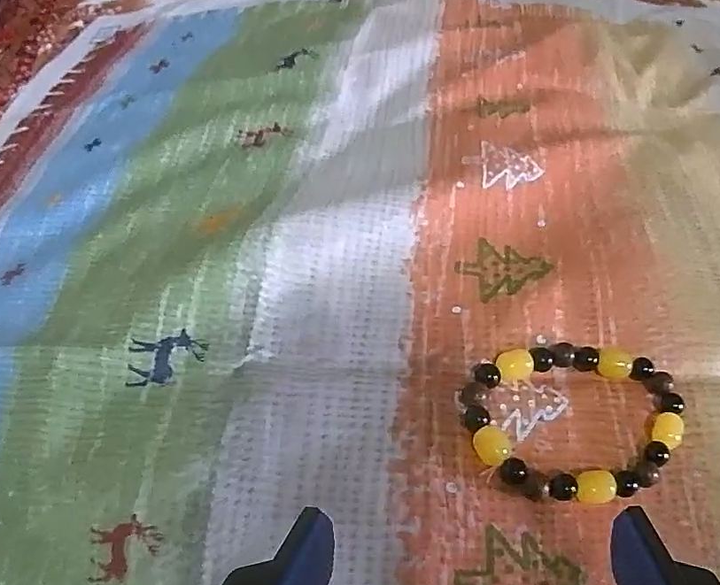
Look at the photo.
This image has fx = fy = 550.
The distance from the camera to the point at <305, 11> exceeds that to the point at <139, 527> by 0.275 metres.
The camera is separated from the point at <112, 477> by 0.186 metres.
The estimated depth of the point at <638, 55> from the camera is 0.367 metres.
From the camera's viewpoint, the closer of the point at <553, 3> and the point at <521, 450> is the point at <521, 450>.
